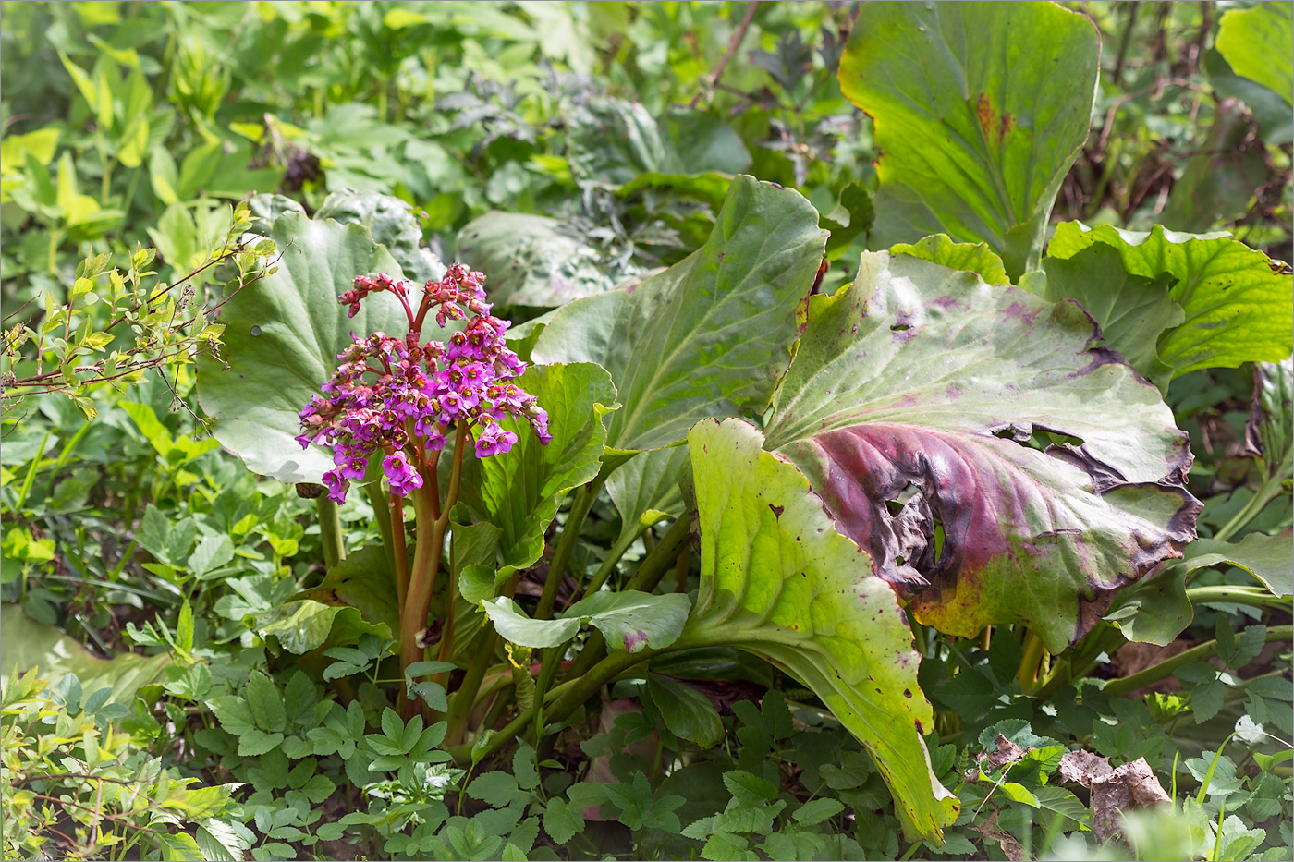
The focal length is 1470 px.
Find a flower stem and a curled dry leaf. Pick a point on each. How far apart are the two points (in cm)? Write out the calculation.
Flower stem: at (418, 587), depth ≈ 69.1 cm
Curled dry leaf: at (1112, 788), depth ≈ 65.1 cm
Difference across the image ≈ 32.5 cm
Depth difference = 69.1 − 65.1 = 4.0 cm
Distance = √(difference across the image² + depth difference²) = √(32.5² + 4.0²) = 32.7 cm
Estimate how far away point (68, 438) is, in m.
0.868
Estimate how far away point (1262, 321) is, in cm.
75.4
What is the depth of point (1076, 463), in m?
0.646
